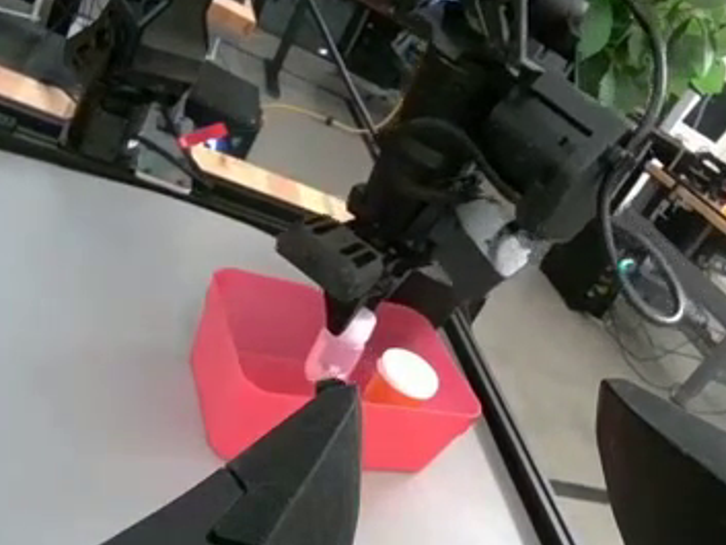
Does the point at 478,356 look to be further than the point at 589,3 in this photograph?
Yes

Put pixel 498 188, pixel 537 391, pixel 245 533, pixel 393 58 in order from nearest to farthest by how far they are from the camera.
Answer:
pixel 245 533
pixel 498 188
pixel 537 391
pixel 393 58

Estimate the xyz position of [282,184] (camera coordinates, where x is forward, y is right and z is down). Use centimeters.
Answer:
(78.9, -8.9, -10.1)

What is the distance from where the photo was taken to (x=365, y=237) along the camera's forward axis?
0.396 m

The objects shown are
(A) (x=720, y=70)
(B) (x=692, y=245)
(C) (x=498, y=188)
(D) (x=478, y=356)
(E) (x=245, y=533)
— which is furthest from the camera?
(B) (x=692, y=245)

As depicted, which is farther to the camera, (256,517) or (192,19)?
(192,19)

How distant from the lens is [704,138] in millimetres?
3863

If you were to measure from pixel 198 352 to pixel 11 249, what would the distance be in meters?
0.153

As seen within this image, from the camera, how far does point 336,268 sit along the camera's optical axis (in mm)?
362

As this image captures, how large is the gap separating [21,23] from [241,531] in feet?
10.025

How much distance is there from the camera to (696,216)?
138.65 inches

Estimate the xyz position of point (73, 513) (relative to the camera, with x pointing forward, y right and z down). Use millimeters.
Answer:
(338, -142, 119)

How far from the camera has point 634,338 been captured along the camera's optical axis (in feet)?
11.678

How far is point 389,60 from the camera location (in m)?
4.547

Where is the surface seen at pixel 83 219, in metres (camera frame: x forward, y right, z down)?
(0.560, -0.221, -0.042)

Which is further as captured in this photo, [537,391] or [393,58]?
[393,58]

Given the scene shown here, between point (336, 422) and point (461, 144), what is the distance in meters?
0.297

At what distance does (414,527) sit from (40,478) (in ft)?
0.725

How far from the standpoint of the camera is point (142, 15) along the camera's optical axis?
549 mm

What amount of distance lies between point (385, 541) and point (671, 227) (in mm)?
3649

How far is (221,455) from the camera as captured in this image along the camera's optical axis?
1.351 feet

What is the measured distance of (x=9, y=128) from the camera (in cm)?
59.5

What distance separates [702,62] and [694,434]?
0.449 meters
